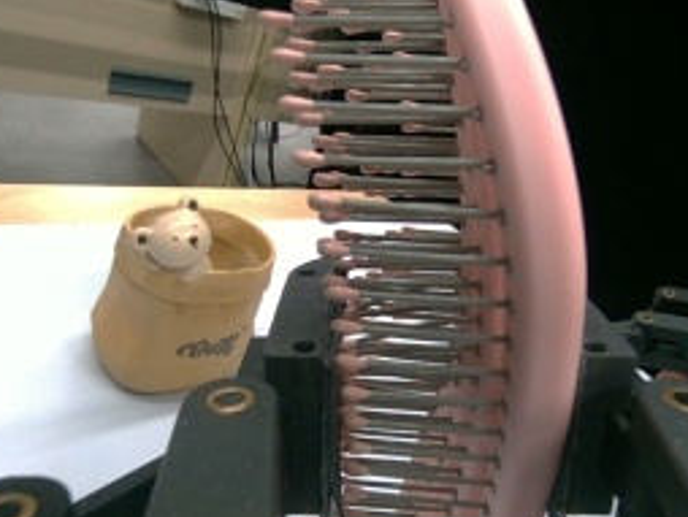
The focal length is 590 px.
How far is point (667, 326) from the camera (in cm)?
22.9
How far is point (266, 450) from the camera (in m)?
0.065
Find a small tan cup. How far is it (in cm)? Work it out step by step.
Position in the image: (172, 323)
Edge pixels: (110, 280), (253, 323)
Span in pixels = sqrt((253 - 110)^2 + (323 - 280)^2) = 149 px
Actual span: about 7.4 cm
Distance = focal length * actual span / span in pixels = 590 * 7.4 / 149 = 29.3 cm
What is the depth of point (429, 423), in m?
0.085
